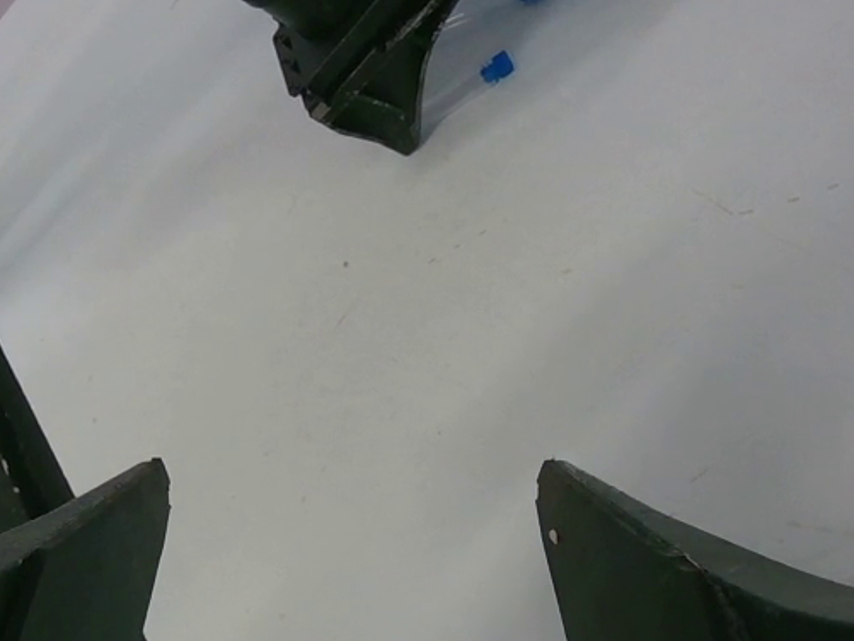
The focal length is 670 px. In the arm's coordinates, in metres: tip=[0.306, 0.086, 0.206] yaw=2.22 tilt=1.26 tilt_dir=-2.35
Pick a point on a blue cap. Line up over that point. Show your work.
Blue cap: pixel (498, 67)
Spot straight below the gripper: (530, 557)
Gap right in the picture ≈ 0.012 m (measured in the arm's xy plane; from this camera angle, the point appears left of the landing spot)
Gap up in the picture ≈ 0.279 m
Picture right, in the arm's axes = (cos(yaw), sin(yaw)) = (cos(2.22), sin(2.22)) = (-0.605, 0.797)
Picture up, in the arm's axes = (-sin(yaw), cos(yaw)) = (-0.797, -0.605)
Move = gap right × picture right + gap up × picture up = 0.012 × (-0.605, 0.797) + 0.279 × (-0.797, -0.605) = (-0.230, -0.159) m
Goal = tip + move = (0.306, 0.086) + (-0.230, -0.159) = (0.076, -0.073) m
Length of the move = √((-0.230)² + (-0.159)²) = 0.280 m
Lined up before moving (within 0.02 m)? 0.280 ≥ 0.02, so no
